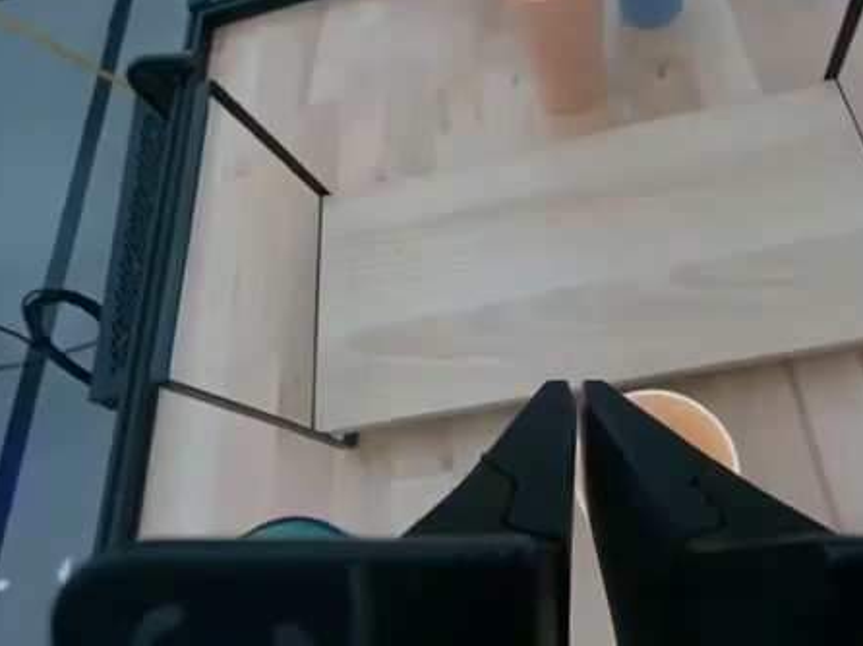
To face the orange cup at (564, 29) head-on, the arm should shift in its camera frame up.
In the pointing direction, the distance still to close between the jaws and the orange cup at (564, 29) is 0.42m.
